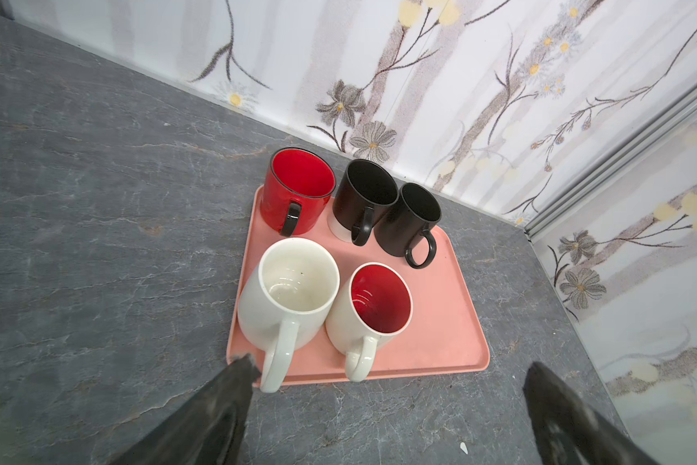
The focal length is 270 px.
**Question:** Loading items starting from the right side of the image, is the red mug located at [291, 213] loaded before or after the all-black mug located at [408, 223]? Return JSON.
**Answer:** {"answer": "after"}

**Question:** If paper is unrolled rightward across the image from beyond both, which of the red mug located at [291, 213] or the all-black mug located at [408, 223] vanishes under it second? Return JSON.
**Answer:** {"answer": "the all-black mug"}

